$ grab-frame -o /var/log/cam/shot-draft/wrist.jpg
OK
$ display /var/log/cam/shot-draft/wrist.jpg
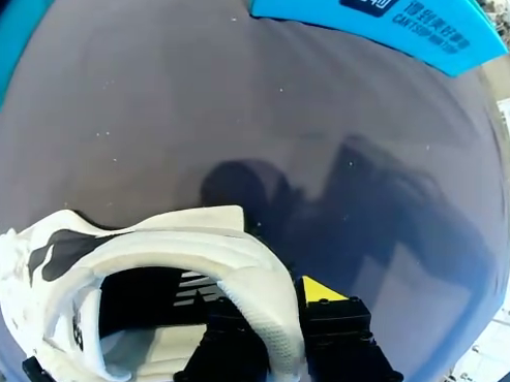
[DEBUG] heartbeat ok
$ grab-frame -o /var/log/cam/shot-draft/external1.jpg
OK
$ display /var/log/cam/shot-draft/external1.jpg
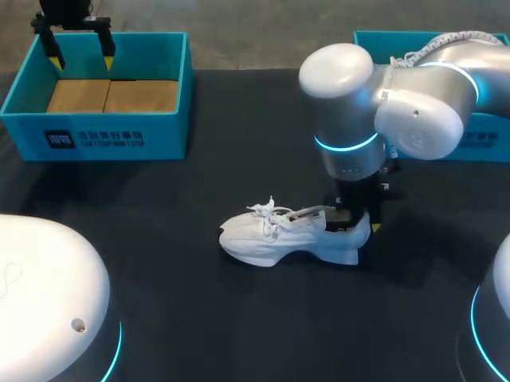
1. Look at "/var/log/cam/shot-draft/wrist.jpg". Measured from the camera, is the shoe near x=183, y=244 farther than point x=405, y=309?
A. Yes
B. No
B. No
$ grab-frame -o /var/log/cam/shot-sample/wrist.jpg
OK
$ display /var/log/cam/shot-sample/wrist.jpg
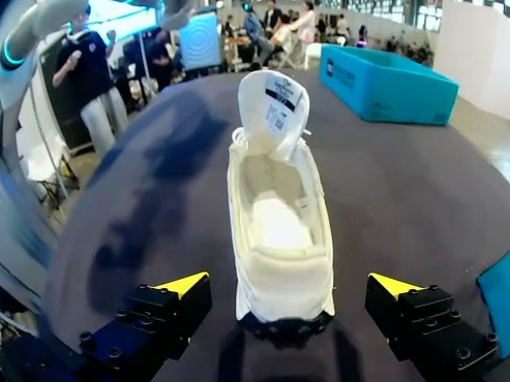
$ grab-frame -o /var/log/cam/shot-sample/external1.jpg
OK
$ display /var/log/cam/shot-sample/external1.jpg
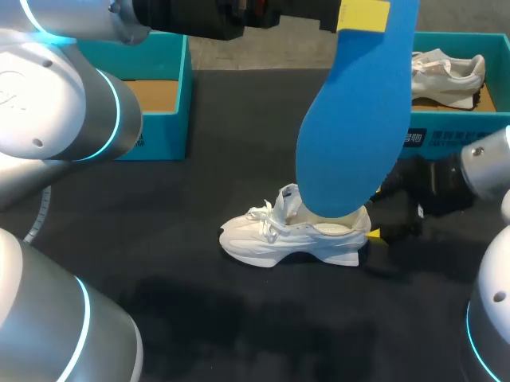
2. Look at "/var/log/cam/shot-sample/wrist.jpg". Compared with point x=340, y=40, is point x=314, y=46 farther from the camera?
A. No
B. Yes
A. No
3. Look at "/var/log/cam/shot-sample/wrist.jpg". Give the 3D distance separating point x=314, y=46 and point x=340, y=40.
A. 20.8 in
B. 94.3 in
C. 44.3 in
B. 94.3 in
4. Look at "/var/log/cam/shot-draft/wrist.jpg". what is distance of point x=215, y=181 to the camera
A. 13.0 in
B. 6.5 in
B. 6.5 in
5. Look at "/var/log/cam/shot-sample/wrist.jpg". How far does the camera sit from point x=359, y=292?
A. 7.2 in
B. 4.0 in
A. 7.2 in
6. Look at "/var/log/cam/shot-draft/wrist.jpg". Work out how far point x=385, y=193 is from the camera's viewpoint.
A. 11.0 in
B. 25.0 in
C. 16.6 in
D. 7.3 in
D. 7.3 in
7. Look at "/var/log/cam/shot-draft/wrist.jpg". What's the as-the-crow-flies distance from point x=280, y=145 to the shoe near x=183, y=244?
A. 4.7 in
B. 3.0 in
A. 4.7 in
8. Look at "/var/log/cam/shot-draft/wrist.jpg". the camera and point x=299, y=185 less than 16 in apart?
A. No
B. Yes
B. Yes
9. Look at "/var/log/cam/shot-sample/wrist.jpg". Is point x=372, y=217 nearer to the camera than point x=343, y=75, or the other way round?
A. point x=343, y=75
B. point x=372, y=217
B. point x=372, y=217
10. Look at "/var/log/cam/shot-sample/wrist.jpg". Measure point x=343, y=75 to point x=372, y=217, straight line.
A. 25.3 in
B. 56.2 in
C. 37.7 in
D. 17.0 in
D. 17.0 in
